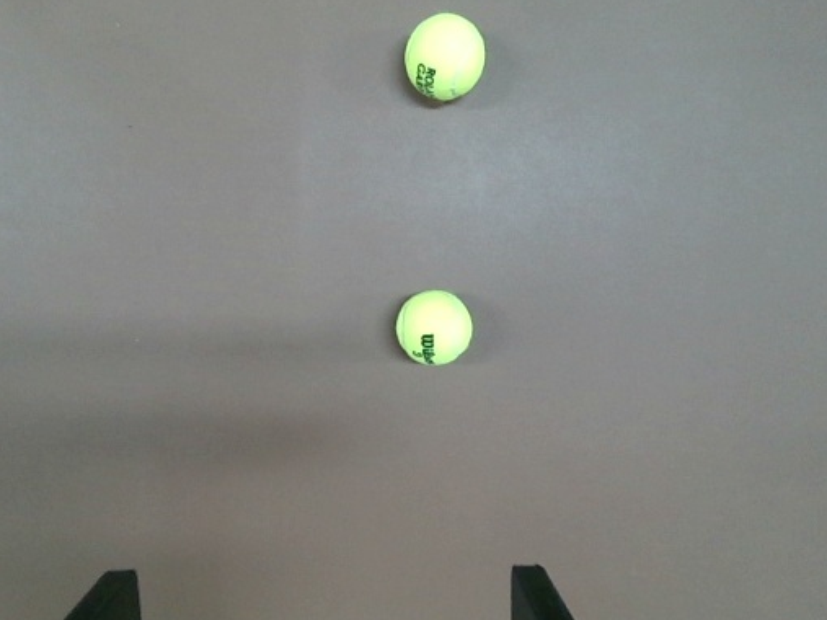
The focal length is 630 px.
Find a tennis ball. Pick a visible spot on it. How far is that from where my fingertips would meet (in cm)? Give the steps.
Where the fingertips would meet: at (325, 578), depth ~ 16.4 cm
Tennis ball: at (446, 56), depth ~ 51.3 cm
Forward = object depth - fingertip depth = 51.3 - 16.4 = 34.9 cm
Right of the fingertips ~ 7.5 cm
Down from the fingertips ~ -29.8 cm
Straight-line distance = sqrt(forward**2 + right**2 + down**2) = sqrt(34.9**2 + 7.5**2 + (-29.8)**2) = 46.5 cm
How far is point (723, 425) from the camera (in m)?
0.614
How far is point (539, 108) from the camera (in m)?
0.572
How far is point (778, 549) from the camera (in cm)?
63.4
